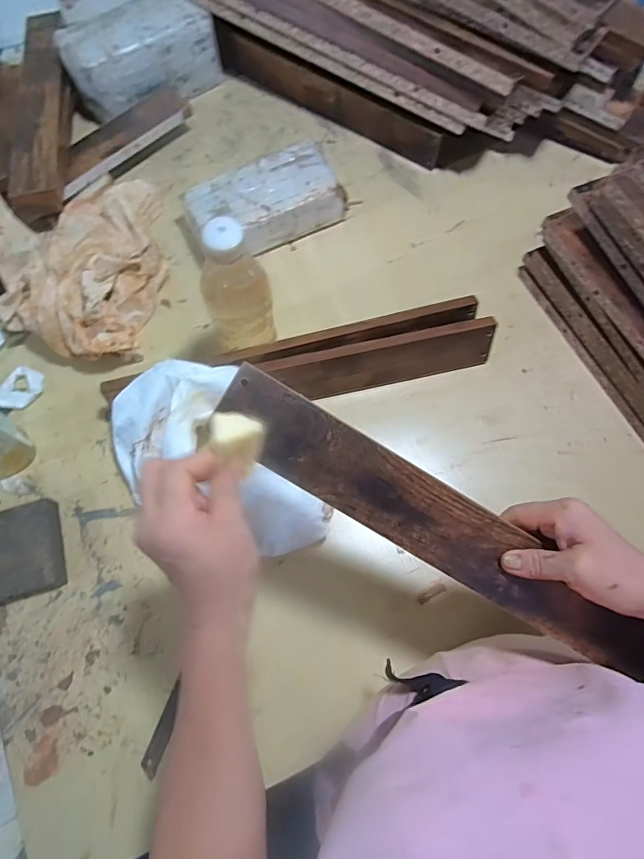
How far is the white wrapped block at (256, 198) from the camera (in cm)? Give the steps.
Opposite edges: (190, 237), (336, 177)
True size ≈ 22.4 cm
Apparent size = √((336 - 190)² + (237 - 177)²) = 158 px
Focal length ≈ 460 px
Distance from the camera = focal length × true size / apparent size = 460 × 22.4 / 158 = 65.2 cm
